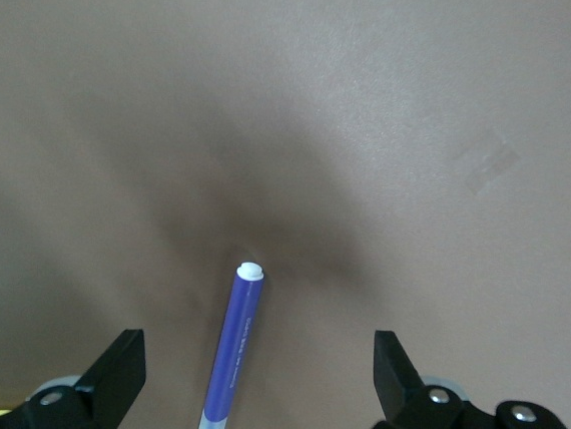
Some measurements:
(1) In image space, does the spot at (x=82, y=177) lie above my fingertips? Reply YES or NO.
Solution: YES
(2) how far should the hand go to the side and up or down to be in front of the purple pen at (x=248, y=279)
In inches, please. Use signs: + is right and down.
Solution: [-0.4, -0.4]
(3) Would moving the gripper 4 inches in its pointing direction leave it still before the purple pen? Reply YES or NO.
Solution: NO
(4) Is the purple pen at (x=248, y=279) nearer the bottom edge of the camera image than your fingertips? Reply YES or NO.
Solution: NO
